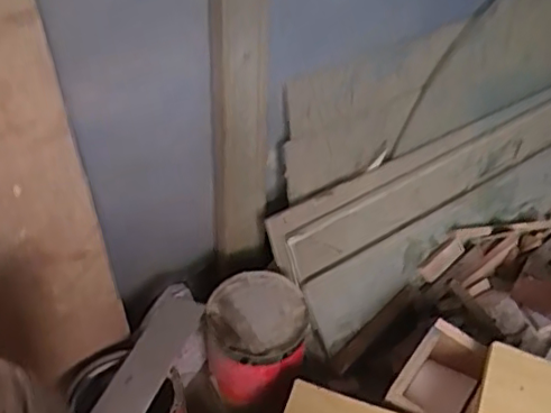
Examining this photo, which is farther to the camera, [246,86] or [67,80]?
[246,86]

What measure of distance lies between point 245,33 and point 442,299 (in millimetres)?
598

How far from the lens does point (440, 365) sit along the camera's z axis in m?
1.041

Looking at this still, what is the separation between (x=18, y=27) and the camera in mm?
668

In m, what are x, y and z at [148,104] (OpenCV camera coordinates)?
(-0.171, -0.137, 0.915)

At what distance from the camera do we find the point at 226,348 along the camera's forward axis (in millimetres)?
975

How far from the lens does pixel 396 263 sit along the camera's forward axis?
46.64 inches

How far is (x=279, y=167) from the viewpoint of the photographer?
1.116m

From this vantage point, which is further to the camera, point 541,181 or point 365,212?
point 541,181

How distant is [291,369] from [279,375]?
0.065 feet

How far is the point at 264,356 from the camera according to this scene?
95.4cm

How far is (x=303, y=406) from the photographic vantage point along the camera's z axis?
91.4 centimetres

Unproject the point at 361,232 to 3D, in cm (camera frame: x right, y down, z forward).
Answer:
(15.0, 4.6, 115.8)

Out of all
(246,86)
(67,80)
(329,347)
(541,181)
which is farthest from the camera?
(541,181)

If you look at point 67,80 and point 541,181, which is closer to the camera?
point 67,80

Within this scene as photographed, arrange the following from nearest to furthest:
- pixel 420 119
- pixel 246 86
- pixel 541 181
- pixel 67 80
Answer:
1. pixel 67 80
2. pixel 246 86
3. pixel 420 119
4. pixel 541 181

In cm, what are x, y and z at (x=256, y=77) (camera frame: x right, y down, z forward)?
(-2.8, -18.9, 99.0)

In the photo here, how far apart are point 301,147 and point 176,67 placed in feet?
1.014

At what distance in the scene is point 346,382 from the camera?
3.525 ft

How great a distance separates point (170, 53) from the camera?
861 millimetres

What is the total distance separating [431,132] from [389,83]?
0.134 metres

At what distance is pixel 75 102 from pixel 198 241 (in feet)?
1.119

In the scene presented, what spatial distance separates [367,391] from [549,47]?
2.635ft
